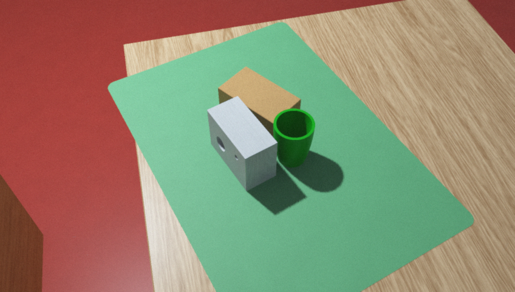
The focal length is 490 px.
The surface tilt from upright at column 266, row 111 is 90 degrees.
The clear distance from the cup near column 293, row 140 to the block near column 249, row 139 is 1.1 centimeters.
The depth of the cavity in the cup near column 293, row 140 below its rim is 7.3 centimeters.
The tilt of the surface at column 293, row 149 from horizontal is 86 degrees.
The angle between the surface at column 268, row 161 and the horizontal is 90 degrees.
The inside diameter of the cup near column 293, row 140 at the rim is 5.2 centimeters.
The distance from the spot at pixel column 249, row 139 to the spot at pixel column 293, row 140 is 6.1 centimeters.
